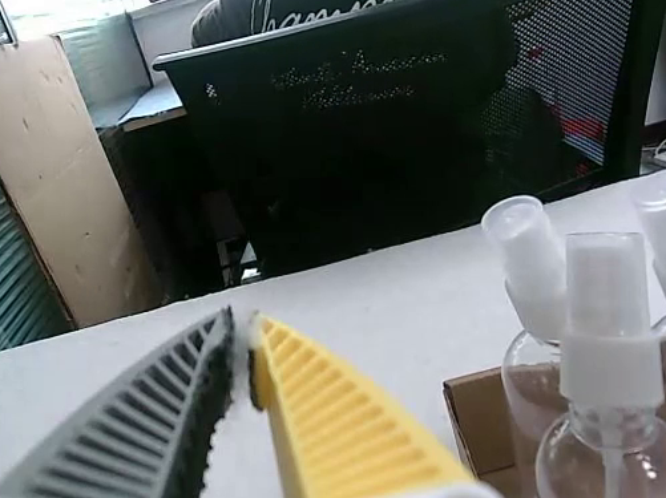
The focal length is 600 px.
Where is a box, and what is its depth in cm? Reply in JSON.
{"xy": [489, 412], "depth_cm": 25.8}
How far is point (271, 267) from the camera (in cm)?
74.8
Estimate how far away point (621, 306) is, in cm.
15.5
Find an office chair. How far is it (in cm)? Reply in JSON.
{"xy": [411, 96], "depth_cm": 56.3}
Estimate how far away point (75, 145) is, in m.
1.260
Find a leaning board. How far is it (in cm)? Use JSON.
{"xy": [40, 175], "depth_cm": 109.8}
